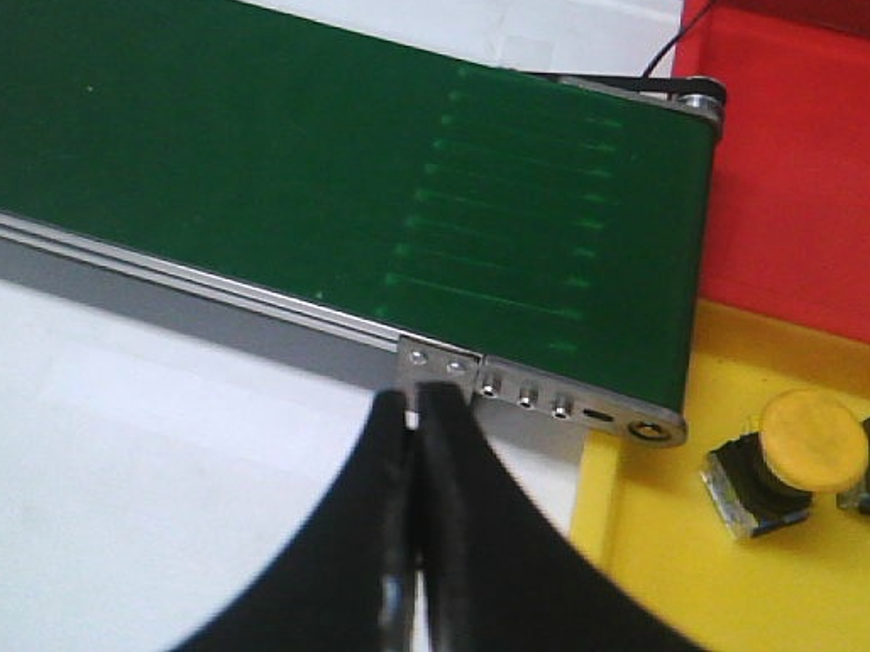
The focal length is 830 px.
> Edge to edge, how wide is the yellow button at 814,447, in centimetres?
4cm
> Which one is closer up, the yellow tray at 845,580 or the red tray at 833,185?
The yellow tray
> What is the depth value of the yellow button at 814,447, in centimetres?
30cm
